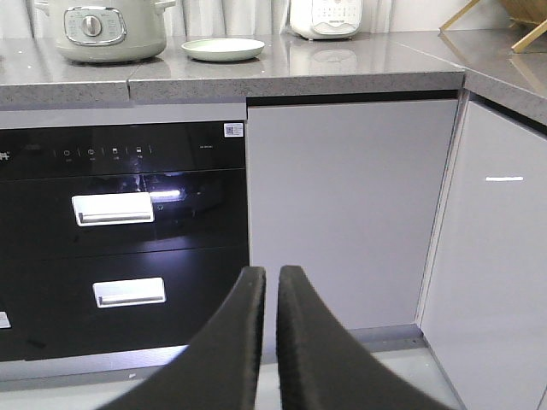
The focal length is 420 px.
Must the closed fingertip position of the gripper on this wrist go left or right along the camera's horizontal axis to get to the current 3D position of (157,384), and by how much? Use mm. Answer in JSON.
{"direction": "left", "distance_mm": 17}

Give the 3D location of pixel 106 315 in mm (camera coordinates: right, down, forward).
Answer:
(-422, 310, 1091)

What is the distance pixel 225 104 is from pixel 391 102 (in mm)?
348

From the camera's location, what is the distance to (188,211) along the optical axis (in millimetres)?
977

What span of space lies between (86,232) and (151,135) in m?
0.28

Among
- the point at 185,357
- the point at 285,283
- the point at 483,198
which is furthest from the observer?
the point at 483,198

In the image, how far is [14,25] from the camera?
1324 millimetres

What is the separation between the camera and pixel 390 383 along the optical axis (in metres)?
0.07

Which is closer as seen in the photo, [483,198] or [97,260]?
[483,198]

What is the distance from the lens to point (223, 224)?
3.295 ft

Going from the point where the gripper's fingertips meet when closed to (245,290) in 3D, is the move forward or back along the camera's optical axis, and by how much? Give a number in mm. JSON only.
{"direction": "back", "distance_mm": 19}

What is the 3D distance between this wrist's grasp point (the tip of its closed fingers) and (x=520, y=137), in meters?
0.77

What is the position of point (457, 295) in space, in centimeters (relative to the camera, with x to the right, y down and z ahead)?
(42.5, 23.7, 99.4)

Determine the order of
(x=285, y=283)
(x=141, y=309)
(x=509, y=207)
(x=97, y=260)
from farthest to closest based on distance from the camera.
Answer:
1. (x=141, y=309)
2. (x=97, y=260)
3. (x=509, y=207)
4. (x=285, y=283)

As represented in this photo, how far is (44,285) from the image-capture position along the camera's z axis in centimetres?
102.4

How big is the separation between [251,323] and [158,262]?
99.6 centimetres

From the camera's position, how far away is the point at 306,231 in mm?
1040

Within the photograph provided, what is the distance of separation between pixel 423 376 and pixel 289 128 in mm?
793

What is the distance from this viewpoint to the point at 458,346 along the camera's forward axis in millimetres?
1004

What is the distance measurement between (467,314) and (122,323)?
83.5cm

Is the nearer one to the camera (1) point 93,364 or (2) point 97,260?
(2) point 97,260

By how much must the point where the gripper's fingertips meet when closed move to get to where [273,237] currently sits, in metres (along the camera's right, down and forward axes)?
(0.002, 0.076, 0.916)

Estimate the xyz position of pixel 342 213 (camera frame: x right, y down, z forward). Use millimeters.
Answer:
(166, 49, 1027)

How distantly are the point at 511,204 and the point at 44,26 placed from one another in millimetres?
1379

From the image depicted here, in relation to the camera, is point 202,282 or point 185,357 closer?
point 185,357

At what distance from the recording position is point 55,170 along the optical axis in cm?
89.1

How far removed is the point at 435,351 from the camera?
3.692 feet
